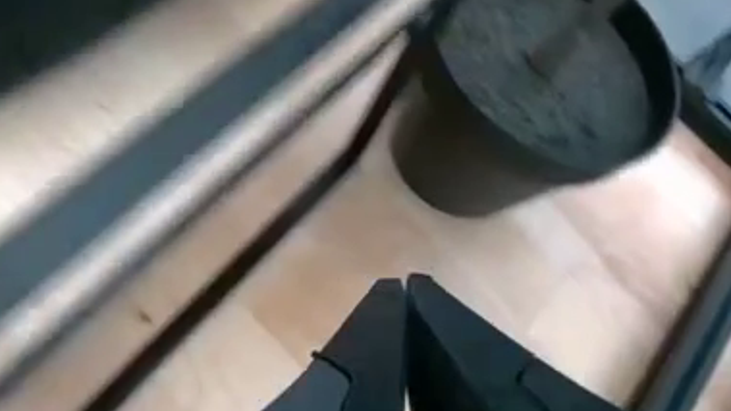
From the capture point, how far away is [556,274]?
349 mm

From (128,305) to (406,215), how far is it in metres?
0.146

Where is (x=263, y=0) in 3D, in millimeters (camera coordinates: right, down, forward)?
(-59, -117, 355)

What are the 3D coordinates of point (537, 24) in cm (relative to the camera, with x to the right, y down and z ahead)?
(8.2, -8.7, 30.2)

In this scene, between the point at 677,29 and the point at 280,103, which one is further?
the point at 677,29

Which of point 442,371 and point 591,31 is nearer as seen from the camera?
point 442,371

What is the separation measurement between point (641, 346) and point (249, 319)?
8.50 inches

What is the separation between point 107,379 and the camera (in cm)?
25.4

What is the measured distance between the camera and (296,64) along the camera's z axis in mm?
168

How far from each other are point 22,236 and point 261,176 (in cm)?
18.3

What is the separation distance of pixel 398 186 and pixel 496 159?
0.079 m

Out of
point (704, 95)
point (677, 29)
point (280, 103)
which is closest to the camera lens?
point (280, 103)

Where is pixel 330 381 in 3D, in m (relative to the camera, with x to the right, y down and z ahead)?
(-0.004, 0.019, 0.069)

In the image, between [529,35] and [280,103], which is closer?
[280,103]

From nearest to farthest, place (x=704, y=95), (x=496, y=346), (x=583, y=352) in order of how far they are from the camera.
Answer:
(x=496, y=346), (x=583, y=352), (x=704, y=95)

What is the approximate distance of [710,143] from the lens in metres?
0.426

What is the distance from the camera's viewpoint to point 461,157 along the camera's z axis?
0.287 m

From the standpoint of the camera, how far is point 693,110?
0.421 m

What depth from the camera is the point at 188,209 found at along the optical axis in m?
0.158

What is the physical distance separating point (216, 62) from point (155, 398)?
0.566 feet

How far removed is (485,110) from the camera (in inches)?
10.52

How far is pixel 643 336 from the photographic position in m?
0.353
